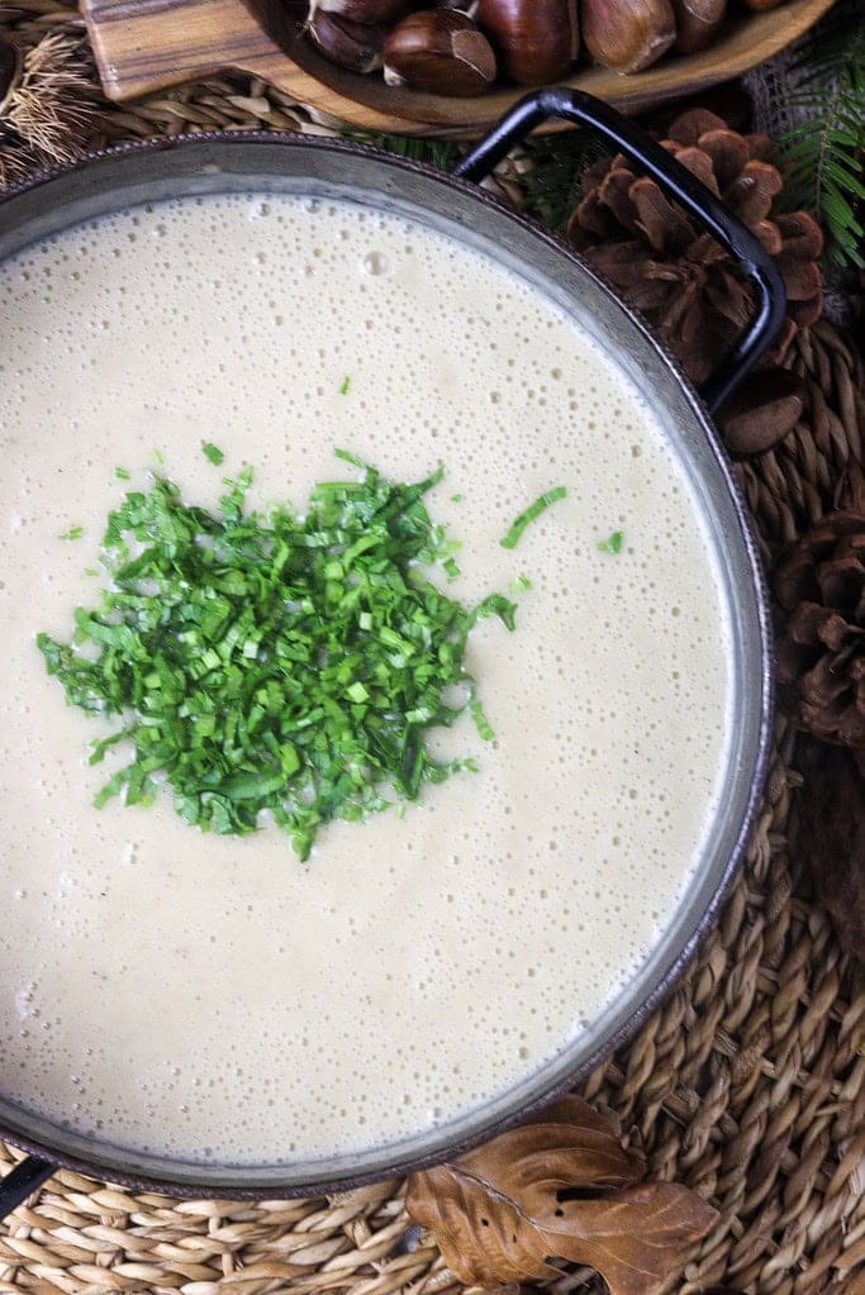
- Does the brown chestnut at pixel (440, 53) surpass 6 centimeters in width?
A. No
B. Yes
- A
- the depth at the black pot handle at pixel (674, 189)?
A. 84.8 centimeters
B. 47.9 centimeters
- B
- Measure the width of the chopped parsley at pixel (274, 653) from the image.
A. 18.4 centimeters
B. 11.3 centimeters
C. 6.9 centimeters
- B
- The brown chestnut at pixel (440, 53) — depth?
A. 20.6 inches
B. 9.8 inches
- A
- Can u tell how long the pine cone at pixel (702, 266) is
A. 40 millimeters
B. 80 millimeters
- B
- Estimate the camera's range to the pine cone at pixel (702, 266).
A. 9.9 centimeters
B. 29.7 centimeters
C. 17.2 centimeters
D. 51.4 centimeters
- D
